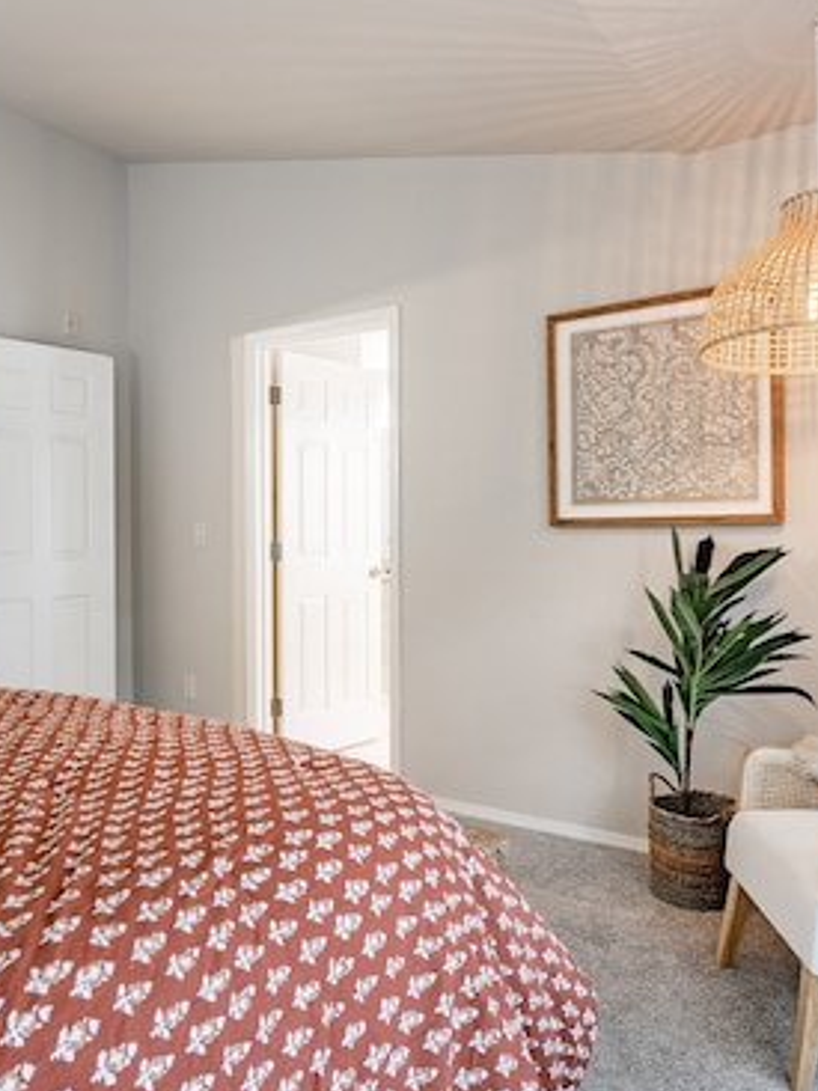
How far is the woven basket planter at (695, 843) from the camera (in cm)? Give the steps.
Edge pixels: (691, 789), (691, 910)
True size: about 33.9 cm
Apparent size = 910 - 789 = 121 px
Focal length: about 900 px
Depth = focal length * true size / apparent size = 900 * 33.9 / 121 = 252.1 cm
